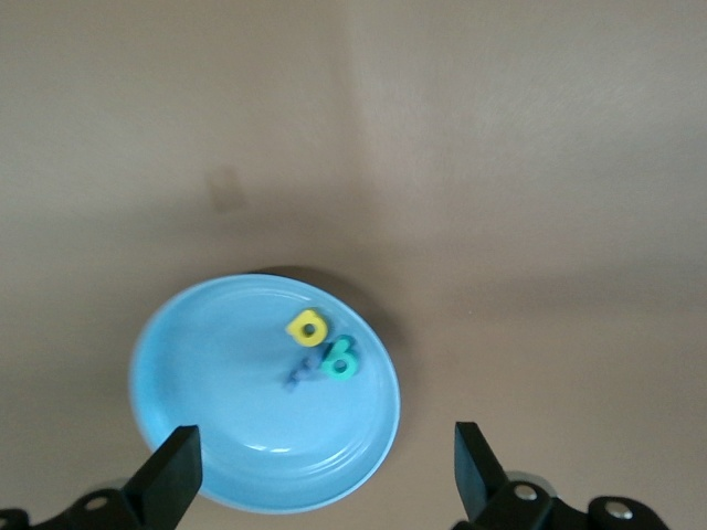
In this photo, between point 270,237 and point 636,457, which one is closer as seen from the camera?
point 270,237

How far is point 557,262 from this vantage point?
0.970 ft

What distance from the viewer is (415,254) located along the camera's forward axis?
299mm

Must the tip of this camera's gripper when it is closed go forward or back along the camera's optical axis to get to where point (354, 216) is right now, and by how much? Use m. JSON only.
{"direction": "forward", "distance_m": 0.129}

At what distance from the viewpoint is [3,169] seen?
297 mm

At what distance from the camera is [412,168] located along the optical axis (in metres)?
0.283

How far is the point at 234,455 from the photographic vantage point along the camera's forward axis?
345 millimetres

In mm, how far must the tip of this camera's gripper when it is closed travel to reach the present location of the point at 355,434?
181

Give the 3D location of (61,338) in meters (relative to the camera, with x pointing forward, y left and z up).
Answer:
(0.331, 0.230, -0.054)

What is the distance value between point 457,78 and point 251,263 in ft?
0.605

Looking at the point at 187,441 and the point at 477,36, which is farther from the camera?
the point at 477,36

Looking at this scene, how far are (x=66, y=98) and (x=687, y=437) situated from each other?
51.0cm

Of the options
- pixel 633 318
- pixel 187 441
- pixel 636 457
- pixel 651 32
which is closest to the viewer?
pixel 187 441

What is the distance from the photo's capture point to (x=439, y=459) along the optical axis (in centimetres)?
34.3

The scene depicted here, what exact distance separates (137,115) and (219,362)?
18.3 cm

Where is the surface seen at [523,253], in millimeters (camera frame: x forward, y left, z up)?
(295, -115, 11)

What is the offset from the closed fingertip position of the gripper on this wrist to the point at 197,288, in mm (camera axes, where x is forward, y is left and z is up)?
(123, 97, 50)

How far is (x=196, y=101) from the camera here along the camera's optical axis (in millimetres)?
278

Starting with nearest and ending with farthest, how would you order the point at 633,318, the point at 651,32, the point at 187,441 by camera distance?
the point at 187,441
the point at 651,32
the point at 633,318

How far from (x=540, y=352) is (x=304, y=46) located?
266mm

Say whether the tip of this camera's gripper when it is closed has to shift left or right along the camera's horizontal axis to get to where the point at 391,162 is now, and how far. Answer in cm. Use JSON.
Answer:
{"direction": "right", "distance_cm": 3.3}

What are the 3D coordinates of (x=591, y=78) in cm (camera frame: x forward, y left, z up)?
(26.3, -14.6, 11.9)

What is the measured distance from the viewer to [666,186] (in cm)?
27.8

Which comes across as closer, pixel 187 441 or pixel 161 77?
pixel 187 441

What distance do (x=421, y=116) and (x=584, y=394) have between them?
23.8 centimetres

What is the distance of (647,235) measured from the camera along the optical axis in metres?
0.287

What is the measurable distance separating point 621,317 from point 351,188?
213 mm
